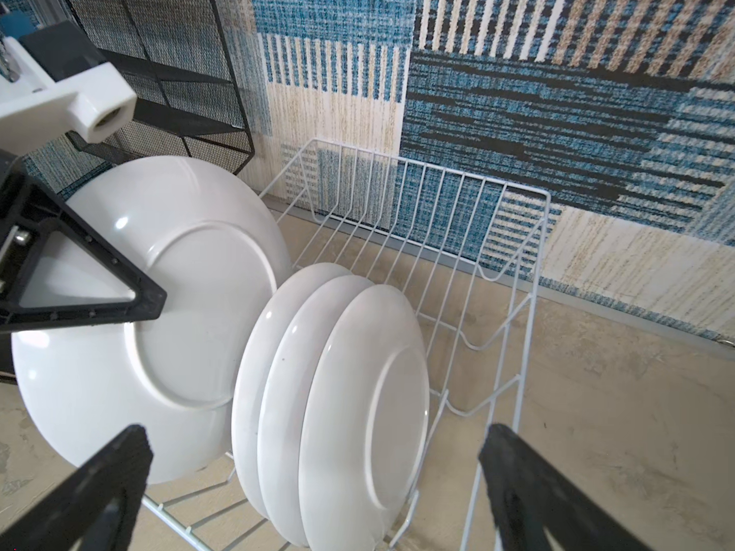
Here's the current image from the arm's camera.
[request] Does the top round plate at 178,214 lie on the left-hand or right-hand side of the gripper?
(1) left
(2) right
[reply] (1) left
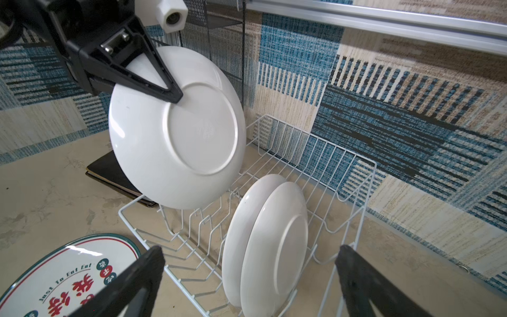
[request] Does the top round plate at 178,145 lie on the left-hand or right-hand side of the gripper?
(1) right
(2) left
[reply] (2) left
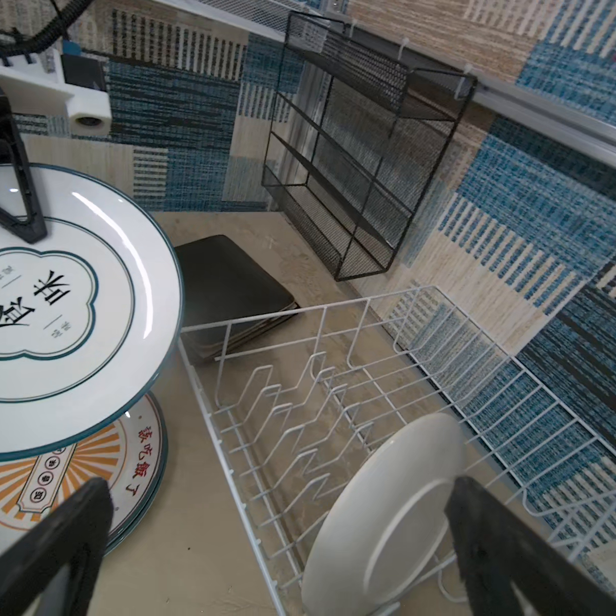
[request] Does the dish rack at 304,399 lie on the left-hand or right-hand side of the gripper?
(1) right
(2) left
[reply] (1) right
